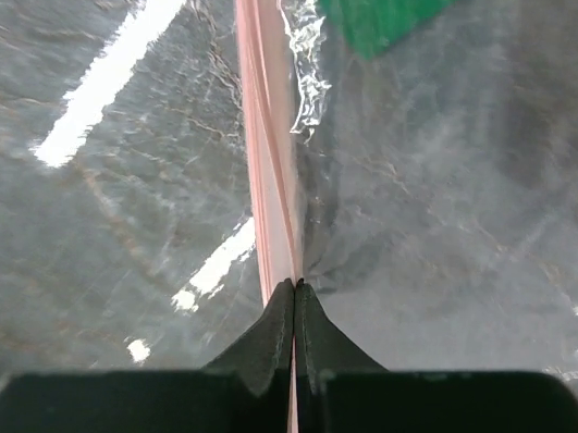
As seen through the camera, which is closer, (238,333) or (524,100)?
(524,100)

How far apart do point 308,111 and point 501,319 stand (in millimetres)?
114

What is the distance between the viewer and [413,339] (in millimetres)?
174

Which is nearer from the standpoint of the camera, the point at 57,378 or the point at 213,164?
the point at 57,378

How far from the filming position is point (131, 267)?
0.17 meters

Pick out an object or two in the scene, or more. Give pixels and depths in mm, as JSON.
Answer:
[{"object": "zipper", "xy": [271, 169], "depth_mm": 155}]

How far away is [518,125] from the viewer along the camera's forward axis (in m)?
0.14

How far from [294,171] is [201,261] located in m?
0.05

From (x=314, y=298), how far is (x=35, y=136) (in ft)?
0.38

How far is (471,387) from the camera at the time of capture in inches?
1.29

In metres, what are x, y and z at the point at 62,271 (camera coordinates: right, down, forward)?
(-0.092, 0.022, 0.174)

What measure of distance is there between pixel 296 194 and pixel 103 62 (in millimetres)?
80

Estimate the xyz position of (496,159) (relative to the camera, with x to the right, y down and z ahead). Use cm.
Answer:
(7.4, -2.0, 14.9)

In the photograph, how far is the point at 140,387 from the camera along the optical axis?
0.03 metres

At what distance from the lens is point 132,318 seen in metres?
0.18

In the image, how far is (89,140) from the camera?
0.16 m

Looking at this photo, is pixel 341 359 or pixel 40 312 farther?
pixel 40 312

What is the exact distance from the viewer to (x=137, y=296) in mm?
175
